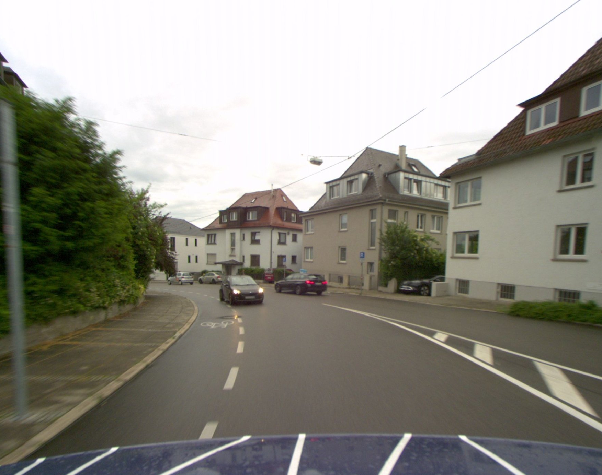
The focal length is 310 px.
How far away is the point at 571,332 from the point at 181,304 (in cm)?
1616

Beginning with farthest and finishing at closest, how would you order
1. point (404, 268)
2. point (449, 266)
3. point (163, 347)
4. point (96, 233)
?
point (404, 268) → point (449, 266) → point (163, 347) → point (96, 233)

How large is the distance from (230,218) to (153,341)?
38.0 meters

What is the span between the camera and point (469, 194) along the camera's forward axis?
1868 cm

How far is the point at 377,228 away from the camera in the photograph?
2569 centimetres

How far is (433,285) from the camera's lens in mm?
19007

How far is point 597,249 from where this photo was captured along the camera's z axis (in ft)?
40.8

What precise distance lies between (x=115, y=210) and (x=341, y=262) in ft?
78.8

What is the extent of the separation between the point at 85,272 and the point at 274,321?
6.30m

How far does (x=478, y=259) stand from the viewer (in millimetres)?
17379

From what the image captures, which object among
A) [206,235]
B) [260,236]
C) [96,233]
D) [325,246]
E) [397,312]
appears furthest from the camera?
[206,235]

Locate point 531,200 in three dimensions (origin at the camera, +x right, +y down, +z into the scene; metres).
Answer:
(10.91, -1.72, 15.13)

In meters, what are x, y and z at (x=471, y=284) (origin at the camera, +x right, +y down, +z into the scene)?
(9.78, 2.75, 17.68)

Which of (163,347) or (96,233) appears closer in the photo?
(96,233)

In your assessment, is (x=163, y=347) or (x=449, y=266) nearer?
(x=163, y=347)

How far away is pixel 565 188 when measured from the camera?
13970 millimetres

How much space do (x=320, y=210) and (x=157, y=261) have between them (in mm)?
18706

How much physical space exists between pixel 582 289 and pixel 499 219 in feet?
16.6

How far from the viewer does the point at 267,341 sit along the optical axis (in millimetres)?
7487

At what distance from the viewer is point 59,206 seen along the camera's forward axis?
5733 millimetres

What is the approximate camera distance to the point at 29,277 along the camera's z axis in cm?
605

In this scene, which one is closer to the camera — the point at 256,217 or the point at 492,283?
the point at 492,283

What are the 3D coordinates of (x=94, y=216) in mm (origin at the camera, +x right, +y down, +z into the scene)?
(-3898, -378, 6024)
